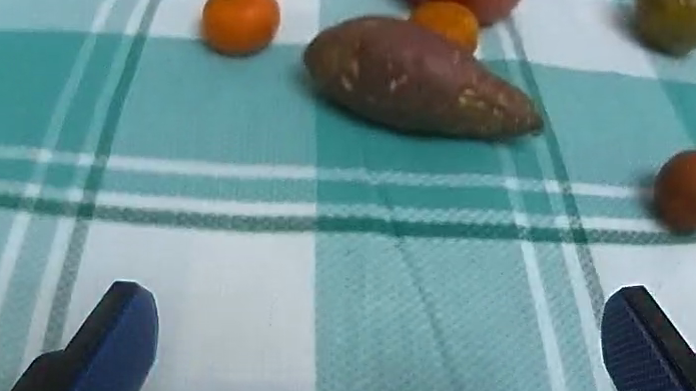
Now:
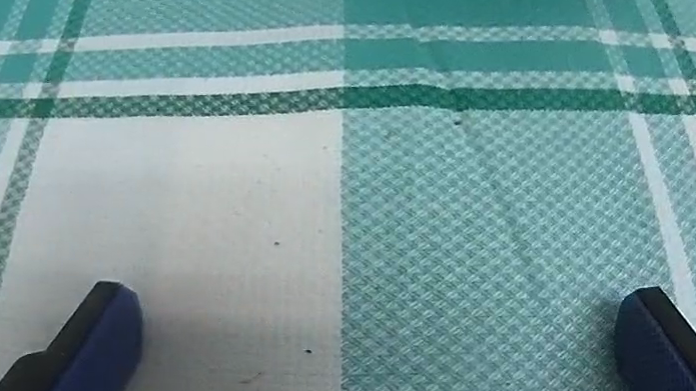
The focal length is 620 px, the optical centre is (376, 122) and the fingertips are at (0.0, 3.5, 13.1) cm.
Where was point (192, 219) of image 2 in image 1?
[204, 304]
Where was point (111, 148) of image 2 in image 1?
[142, 248]
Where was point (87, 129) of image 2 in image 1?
[123, 232]
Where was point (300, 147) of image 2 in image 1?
[284, 258]
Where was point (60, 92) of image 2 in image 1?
[98, 200]
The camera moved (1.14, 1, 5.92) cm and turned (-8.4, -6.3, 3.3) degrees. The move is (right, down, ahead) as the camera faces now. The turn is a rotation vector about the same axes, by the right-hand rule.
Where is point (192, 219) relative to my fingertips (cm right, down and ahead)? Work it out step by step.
Match in image 1: (204, 304)
Lens distortion: significant, but it mostly cancels in the depth
Without the rotation = (204, 304) rotated by (8.4, 6.3, -3.3) degrees = (287, 213)
Parallax in x = 287 - 192 = 95 px
Pixels from centre = 287 - 376 = -89 px
Depth = (focal length × move right - pixels from centre × move ahead) / parallax = (620 × 1.14 - (-89) × 5.92) / 95 = (706.8 - (-526.88)) / 95 = 1233.68 / 95 = 13.0 cm
Right of the camera ≈ -4.0 cm
Down from the camera ≈ 2.1 cm
Offset = (right, down, depth) - fingertips = (-4.0, 2.1, 13.0) - (0.0, 3.5, 13.1) = (-4.0, -1.4, -0.1) cm
Between the fingers? maybe
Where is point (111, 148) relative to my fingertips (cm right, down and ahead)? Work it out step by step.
Match in image 1: (142, 248)
Lens distortion: significant, but it mostly cancels in the depth
Without the rotation = (142, 248) rotated by (8.4, 6.3, -3.3) degrees = (225, 163)
Parallax in x = 225 - 111 = 114 px
Pixels from centre = 225 - 376 = -151 px
Depth = (focal length × move right - pixels from centre × move ahead) / parallax = (620 × 1.14 - (-151) × 5.92) / 114 = (706.8 - (-893.92)) / 114 = 1600.72 / 114 = 14.0 cm
Right of the camera ≈ -6.4 cm
Down from the camera ≈ 0.6 cm
Offset = (right, down, depth) - fingertips = (-6.4, 0.6, 14.0) - (0.0, 3.5, 13.1) = (-6.4, -2.9, 0.9) cm
Between the fingers? no
